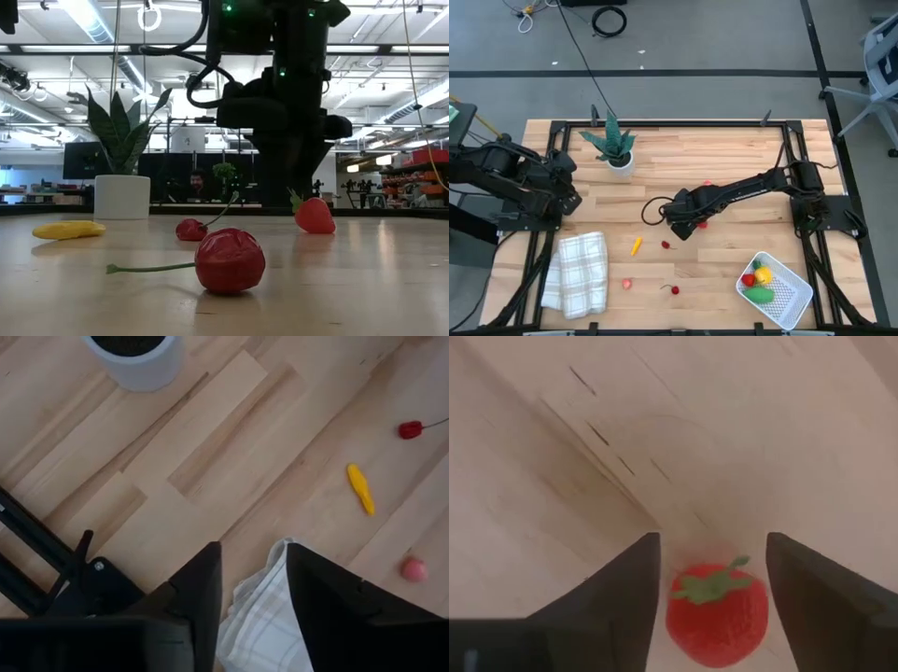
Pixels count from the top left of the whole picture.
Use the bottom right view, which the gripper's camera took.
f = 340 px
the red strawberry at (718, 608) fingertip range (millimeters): 23
